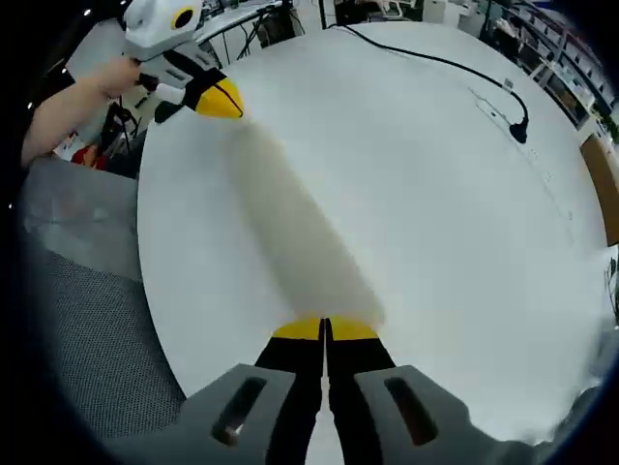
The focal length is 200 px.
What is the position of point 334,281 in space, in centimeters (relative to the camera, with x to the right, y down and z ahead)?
(1.3, 4.5, 16.7)

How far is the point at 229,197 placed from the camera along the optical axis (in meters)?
0.21

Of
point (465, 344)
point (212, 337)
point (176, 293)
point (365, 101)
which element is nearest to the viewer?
point (465, 344)

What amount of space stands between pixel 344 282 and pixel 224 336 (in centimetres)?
12.7

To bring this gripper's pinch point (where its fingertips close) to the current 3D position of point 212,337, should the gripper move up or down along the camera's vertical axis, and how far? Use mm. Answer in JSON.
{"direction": "down", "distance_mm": 55}

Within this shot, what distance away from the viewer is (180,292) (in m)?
0.18

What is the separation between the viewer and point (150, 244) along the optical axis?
0.21 m

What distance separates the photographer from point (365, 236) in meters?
0.17

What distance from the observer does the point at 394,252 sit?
0.549ft

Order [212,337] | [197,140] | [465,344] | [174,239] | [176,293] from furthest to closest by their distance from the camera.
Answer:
[197,140], [174,239], [176,293], [212,337], [465,344]

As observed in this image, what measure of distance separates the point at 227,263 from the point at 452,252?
0.21 m

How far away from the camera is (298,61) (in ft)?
0.98

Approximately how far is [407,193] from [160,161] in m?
0.39

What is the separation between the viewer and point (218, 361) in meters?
0.15

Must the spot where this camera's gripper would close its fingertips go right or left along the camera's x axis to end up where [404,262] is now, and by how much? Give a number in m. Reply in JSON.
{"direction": "right", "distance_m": 0.062}

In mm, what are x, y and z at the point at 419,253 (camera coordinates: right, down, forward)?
(88, 22, 163)

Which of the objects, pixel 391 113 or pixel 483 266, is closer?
pixel 483 266

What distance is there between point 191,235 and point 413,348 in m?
0.25

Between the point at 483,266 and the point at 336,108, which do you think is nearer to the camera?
the point at 483,266

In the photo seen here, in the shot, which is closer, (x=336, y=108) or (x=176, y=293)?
(x=176, y=293)

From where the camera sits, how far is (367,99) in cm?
23.4

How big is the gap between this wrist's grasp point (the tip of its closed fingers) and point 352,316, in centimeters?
3.7

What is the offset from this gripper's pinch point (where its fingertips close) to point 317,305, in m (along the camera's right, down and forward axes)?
(-0.012, 0.009, 0.033)

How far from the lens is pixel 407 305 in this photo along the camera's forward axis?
151 millimetres

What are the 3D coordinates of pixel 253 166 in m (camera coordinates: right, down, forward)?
(-0.075, -0.071, 0.219)

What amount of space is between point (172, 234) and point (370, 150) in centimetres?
25.7

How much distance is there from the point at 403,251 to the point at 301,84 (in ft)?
0.93
